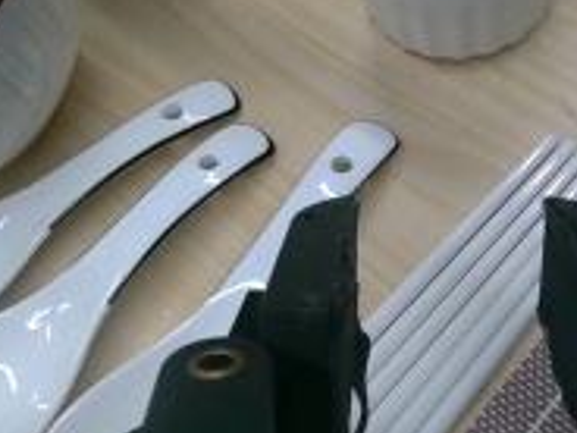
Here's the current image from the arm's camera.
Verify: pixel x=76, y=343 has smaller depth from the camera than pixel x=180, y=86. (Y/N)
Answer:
Y
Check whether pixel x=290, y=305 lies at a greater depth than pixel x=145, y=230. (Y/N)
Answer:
N
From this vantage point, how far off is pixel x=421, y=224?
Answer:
I'd estimate 0.190 meters.
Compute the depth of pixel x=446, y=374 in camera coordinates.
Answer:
0.169 meters or so.
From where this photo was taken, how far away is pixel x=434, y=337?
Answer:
About 0.174 meters from the camera.
